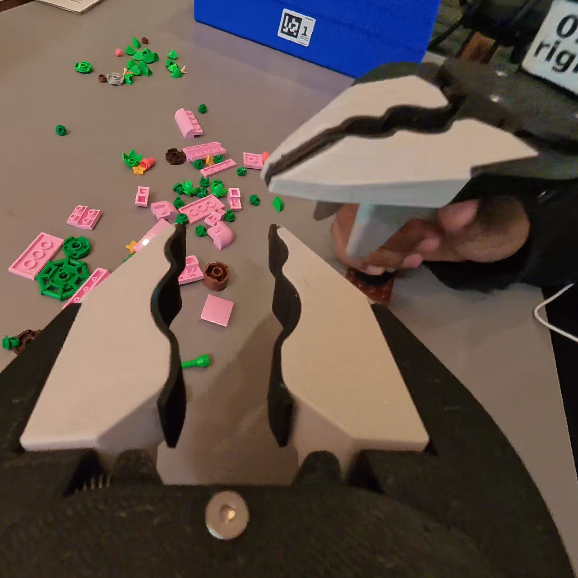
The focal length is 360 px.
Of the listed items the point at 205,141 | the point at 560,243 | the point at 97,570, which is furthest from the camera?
the point at 205,141

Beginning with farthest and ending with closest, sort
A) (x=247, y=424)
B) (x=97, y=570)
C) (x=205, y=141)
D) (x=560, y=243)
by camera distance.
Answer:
1. (x=205, y=141)
2. (x=560, y=243)
3. (x=247, y=424)
4. (x=97, y=570)

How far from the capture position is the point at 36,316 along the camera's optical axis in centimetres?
17.9

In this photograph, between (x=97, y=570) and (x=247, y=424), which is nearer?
(x=97, y=570)

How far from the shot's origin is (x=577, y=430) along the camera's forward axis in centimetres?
24.8

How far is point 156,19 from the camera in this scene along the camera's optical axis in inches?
16.29

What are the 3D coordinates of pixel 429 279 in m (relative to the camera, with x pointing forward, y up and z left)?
(0.285, 0.008, -0.099)

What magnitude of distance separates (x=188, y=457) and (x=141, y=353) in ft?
0.37

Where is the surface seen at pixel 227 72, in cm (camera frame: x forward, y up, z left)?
(38.4, 24.2, 7.1)

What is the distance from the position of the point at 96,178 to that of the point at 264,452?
217mm

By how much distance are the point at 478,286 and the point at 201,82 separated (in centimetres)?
32.0

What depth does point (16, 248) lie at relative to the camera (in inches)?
7.72

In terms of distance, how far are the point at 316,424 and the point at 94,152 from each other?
0.913 feet

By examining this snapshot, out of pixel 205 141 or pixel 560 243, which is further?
pixel 205 141

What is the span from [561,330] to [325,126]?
0.816ft

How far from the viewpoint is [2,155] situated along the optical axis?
0.759 feet

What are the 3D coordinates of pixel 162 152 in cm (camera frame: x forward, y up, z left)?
(28.1, 11.3, 10.6)

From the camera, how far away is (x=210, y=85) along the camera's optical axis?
1.179 feet

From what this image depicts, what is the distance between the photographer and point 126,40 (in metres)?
0.37

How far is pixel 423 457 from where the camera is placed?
67mm

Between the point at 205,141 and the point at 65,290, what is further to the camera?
the point at 205,141

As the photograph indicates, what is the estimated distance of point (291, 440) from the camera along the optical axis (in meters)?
0.08
